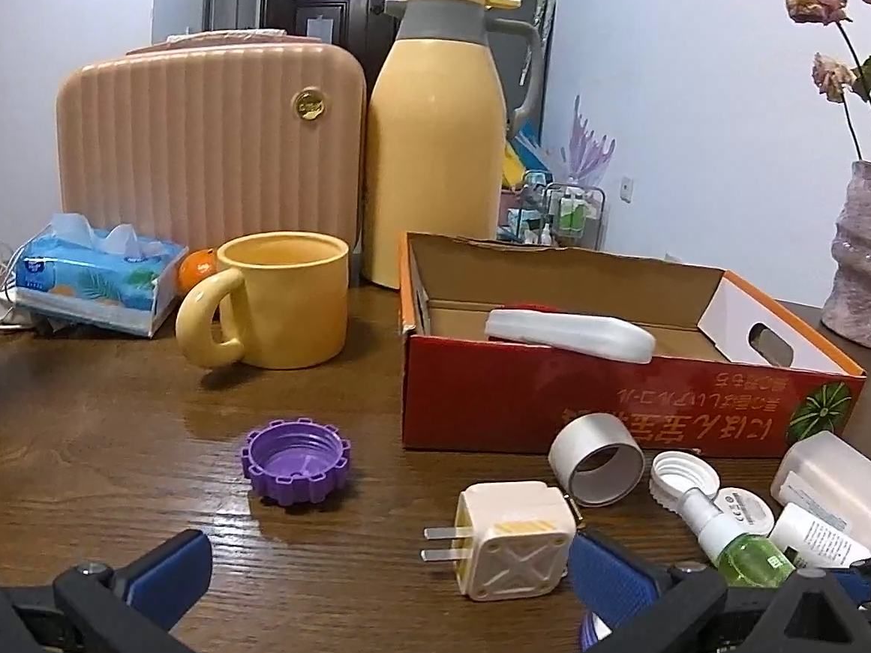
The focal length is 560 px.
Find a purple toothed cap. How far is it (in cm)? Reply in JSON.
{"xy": [300, 459], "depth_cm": 28.7}
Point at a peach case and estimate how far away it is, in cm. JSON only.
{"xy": [187, 145], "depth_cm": 45.3}
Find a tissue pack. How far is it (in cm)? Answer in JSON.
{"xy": [116, 280], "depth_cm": 39.5}
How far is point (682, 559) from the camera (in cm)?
24.3
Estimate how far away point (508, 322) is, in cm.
36.0
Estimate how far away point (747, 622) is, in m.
0.080
